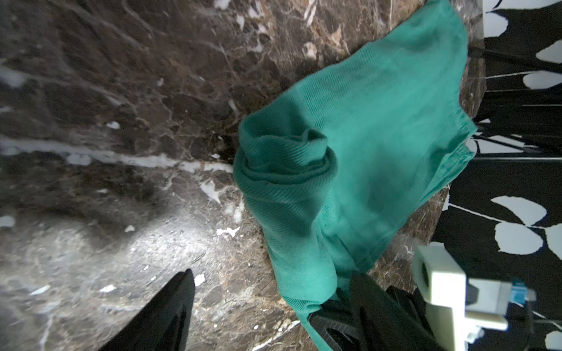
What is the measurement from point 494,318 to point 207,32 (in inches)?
9.84

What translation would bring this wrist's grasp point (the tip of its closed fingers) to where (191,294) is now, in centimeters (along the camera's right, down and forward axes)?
(-4.0, 0.4, -0.3)

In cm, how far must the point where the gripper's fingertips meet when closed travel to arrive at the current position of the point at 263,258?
8.6

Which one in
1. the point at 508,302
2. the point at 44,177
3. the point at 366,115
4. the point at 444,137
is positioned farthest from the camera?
the point at 444,137

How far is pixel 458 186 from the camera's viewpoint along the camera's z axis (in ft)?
1.86

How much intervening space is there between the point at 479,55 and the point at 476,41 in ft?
0.22

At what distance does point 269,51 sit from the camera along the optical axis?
0.462 feet

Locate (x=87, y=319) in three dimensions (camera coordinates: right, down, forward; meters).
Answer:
(-0.104, 0.077, 0.108)

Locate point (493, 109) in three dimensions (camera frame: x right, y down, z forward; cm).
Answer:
(62.1, -16.4, 56.0)

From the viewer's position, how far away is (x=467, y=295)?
128 mm

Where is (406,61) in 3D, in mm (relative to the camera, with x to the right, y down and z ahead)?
(139, -110, 210)

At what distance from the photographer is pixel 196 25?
111mm

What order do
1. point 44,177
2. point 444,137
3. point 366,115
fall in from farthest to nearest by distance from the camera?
point 444,137, point 366,115, point 44,177

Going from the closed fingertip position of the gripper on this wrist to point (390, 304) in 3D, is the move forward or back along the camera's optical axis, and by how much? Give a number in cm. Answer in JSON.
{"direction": "back", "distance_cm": 2.5}

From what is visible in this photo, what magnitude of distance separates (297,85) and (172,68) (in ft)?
0.28

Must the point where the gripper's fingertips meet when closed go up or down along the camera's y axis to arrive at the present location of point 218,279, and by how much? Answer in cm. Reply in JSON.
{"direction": "down", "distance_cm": 2.8}

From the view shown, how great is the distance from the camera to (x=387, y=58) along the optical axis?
19.8 centimetres

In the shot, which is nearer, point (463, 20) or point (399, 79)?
point (399, 79)

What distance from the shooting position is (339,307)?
180 mm

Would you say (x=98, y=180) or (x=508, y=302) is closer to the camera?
(x=98, y=180)

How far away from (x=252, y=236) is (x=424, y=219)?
1.528 ft

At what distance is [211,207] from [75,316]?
3.36 inches

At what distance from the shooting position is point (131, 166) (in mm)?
106

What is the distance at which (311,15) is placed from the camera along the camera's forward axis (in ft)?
0.51

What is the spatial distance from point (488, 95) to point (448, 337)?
0.72 metres

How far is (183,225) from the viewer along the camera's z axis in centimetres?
12.9

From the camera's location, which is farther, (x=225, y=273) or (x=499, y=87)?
(x=499, y=87)
